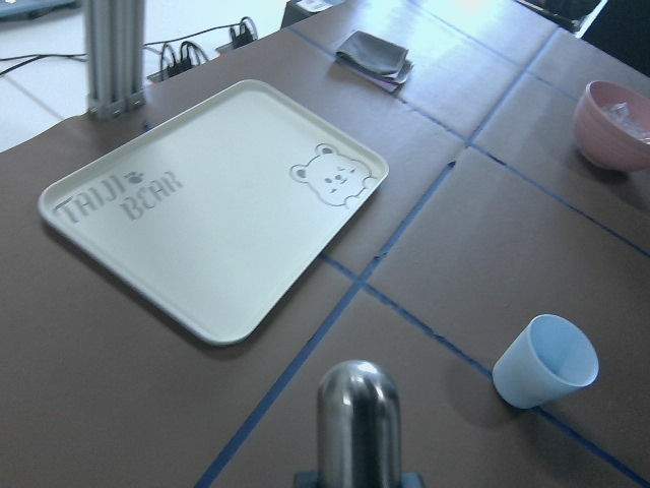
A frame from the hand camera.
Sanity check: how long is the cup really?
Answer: ~101 mm
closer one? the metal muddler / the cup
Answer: The metal muddler
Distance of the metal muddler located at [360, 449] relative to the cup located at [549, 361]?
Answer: ~411 mm
